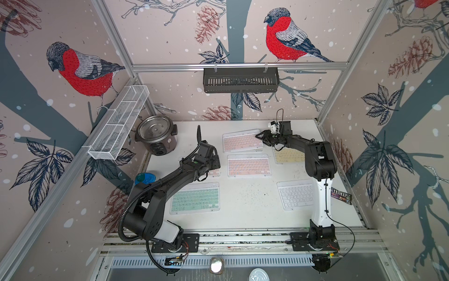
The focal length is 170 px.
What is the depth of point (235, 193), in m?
0.89
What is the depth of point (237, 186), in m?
0.92
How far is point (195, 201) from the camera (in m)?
0.87
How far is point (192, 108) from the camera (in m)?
1.20
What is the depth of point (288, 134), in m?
0.91
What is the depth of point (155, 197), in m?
0.44
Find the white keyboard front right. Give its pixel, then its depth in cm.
(295, 194), 88.3 cm
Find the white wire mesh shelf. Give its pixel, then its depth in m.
(106, 145), 0.709 m
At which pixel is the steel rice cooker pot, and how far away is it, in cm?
(159, 137), 91.7 cm
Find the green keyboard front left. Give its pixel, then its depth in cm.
(197, 197), 87.9 cm
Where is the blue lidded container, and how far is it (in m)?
(146, 177), 0.848 m
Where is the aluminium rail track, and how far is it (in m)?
(209, 242), 0.761 m
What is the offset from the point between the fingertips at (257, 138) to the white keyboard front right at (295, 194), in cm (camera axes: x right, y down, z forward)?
16.3, 29.1, -19.1
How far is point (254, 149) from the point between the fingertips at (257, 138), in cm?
7.4
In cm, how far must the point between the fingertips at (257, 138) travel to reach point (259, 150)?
7.9
